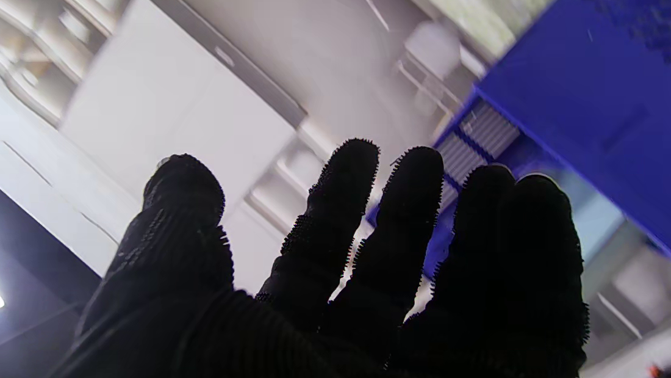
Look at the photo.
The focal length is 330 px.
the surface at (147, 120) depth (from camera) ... 77.3 centimetres.
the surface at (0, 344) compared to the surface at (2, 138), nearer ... The surface at (2, 138).
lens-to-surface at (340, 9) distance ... 70.2 centimetres.
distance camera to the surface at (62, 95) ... 77.1 centimetres.
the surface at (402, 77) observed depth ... 71.6 centimetres.
